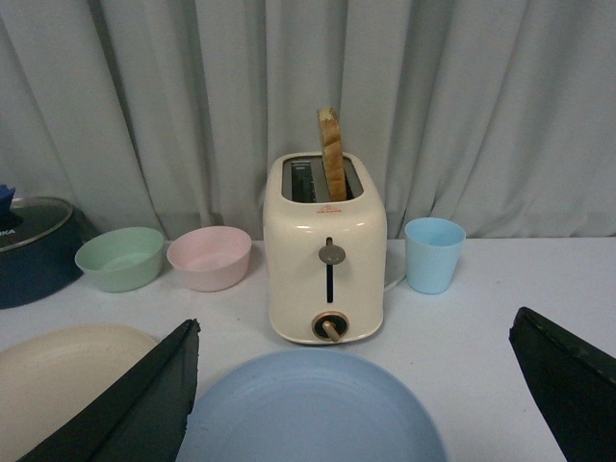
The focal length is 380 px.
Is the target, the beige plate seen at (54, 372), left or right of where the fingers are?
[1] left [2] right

1

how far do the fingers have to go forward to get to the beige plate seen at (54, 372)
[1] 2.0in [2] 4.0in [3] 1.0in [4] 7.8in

4

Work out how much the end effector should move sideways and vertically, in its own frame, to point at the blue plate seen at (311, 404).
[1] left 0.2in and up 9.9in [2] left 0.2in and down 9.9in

2

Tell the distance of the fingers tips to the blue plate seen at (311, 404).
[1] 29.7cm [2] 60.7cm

1

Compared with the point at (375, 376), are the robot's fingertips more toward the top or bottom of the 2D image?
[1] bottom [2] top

2

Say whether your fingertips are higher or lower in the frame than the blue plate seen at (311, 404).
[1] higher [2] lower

1

